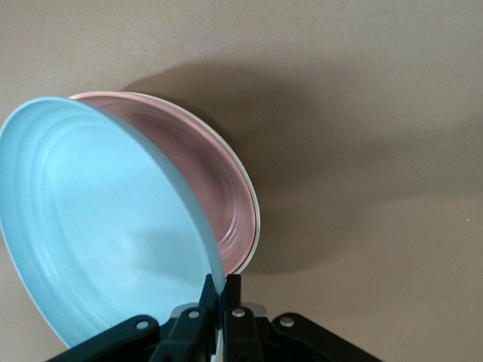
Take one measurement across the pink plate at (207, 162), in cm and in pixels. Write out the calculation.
True span ≈ 14.1 cm
Edge pixels: (124, 92), (256, 243)
Apparent span = √((256 − 124)² + (243 − 92)²) = 201 px
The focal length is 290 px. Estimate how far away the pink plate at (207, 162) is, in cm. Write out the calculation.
Depth = focal length × true span / apparent span = 290 × 14.1 / 201 = 20.3 cm
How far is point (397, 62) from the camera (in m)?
0.175
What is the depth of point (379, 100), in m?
0.188
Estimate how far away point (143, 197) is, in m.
0.168
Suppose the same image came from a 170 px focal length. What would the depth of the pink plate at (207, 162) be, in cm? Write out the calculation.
Depth = focal length × true span / apparent span = 170 × 14.1 / 201 = 11.9 cm
